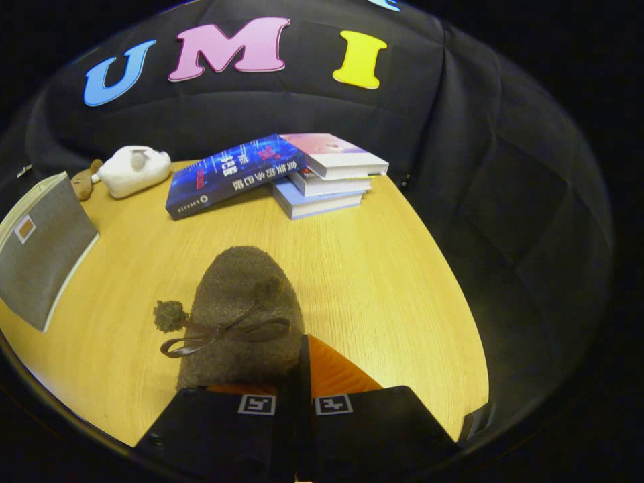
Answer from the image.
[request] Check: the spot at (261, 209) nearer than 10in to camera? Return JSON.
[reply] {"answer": false}
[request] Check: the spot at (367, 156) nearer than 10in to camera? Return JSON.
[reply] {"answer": false}
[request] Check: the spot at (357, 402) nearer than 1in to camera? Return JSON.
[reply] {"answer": false}
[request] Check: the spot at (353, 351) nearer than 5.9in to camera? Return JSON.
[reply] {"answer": false}
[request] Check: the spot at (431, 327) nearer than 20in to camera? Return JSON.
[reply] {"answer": true}
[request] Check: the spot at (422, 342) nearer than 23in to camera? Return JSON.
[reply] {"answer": true}
